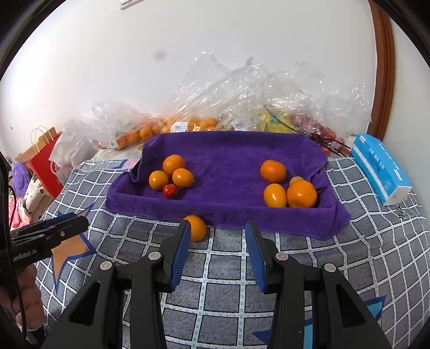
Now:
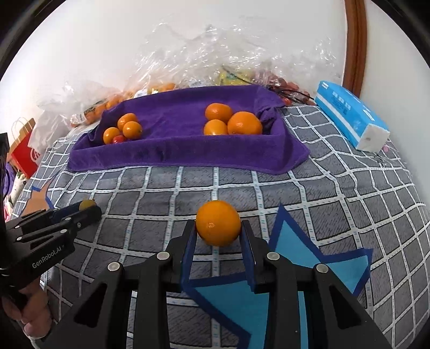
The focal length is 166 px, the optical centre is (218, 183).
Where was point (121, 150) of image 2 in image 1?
[181, 209]
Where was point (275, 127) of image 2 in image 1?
[326, 195]
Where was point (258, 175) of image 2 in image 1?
[311, 241]
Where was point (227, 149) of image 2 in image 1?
[290, 220]
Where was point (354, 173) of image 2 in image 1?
[381, 234]
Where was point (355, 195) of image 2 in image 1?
[379, 253]
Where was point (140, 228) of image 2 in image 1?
[214, 291]
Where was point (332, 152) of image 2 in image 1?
[366, 213]
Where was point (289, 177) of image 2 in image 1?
[334, 242]
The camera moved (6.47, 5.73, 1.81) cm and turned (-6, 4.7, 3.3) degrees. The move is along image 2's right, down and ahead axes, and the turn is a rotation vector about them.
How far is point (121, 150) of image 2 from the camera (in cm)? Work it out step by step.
Match in image 1: (181, 209)
Lens distortion: too large to triangulate
Estimated depth ≈ 19.0 cm
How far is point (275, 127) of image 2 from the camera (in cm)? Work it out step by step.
Match in image 1: (326, 195)
Lens distortion: too large to triangulate
Estimated depth ≈ 19.0 cm
